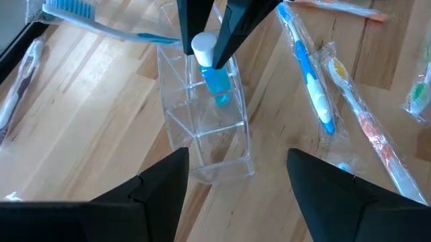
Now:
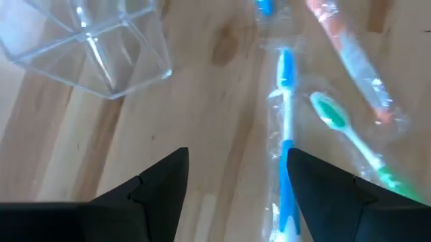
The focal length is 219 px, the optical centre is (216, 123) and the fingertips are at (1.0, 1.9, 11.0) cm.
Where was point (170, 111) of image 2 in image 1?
[248, 202]
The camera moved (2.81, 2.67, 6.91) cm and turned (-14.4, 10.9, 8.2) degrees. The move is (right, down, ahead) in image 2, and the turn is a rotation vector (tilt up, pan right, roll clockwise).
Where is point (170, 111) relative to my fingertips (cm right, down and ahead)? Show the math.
Same point in image 1: (248, 202)
Lens distortion: small
Corrected for the turn = (248, 202) rotated by (14.4, -10.9, -8.2) degrees = (212, 141)
Parallax in x = 212 - 170 = 42 px
Pixels from centre = 212 - 216 = -4 px
Depth = (focal length * move right - pixels from centre * move ahead) / parallax = (219 * 2.81 - (-4) * 6.91) / 42 = (615.39 - (-27.64)) / 42 = 643.03 / 42 = 15.3 cm
Right of the camera = (x - centre x) * depth / focal length = (170 - 216) * 15.3 / 219 = -3.2 cm
Down from the camera = (y - centre y) * depth / focal length = (111 - 123) * 15.3 / 219 = -0.8 cm
From the fingertips = (right, down, depth) - fingertips = (-3.2, -0.8, 15.3) - (1.0, 1.9, 11.0) = (-4.2, -2.7, 4.3) cm
Between the fingers? no
